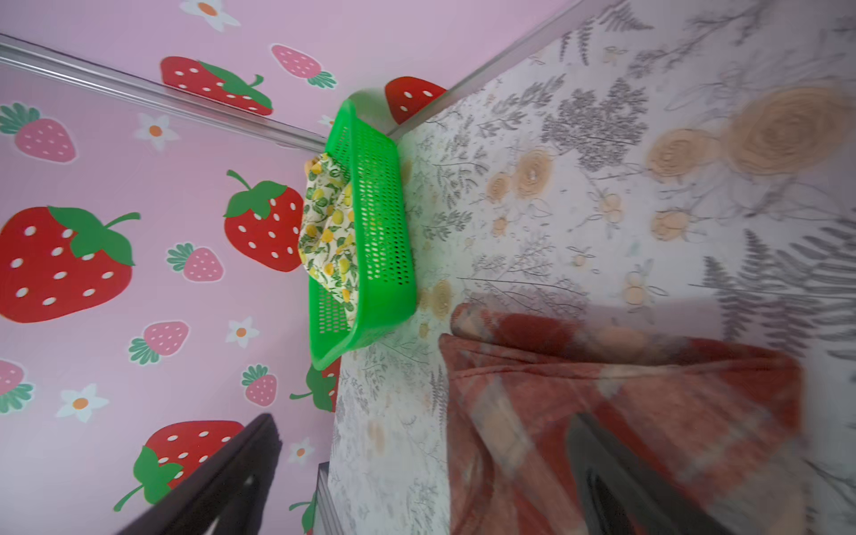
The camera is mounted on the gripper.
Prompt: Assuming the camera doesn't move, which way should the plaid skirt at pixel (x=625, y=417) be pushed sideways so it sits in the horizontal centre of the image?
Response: Left

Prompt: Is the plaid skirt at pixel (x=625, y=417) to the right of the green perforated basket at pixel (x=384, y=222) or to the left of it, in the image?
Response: Right

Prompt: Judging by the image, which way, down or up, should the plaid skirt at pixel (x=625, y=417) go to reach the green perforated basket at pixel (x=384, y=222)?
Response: Up

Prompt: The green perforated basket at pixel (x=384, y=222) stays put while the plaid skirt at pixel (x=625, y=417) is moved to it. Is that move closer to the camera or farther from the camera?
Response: Farther

